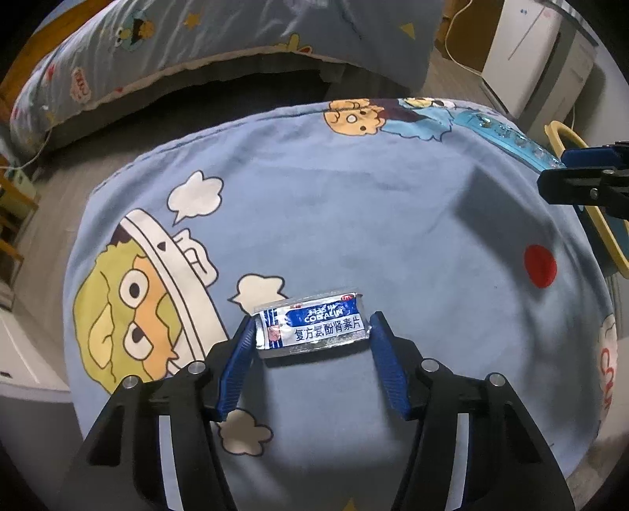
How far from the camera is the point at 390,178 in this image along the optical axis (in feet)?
0.524

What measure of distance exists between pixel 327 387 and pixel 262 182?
0.445 ft

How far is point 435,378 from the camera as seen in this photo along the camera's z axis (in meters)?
0.068

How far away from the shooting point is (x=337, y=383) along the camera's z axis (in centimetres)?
11.3

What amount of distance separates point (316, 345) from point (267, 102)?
67.0cm

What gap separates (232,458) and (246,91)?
82.4 cm

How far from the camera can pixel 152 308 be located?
128 millimetres

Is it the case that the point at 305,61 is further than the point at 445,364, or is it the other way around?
the point at 305,61

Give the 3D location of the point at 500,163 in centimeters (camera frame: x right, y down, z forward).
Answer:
(17.0, -8.8, 15.9)

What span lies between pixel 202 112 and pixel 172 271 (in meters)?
0.667

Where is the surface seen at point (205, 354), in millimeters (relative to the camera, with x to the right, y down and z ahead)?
(-61, 53, 118)

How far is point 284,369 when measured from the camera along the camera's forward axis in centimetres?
11.6

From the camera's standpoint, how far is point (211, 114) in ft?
1.834

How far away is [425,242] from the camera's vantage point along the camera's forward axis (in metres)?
0.141

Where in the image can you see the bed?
[235,35]

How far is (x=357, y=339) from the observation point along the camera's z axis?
112 mm

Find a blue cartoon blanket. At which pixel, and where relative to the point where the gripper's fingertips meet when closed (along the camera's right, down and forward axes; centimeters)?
(354,219), offset (2.5, -6.0, 1.8)

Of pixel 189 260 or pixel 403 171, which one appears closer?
pixel 189 260
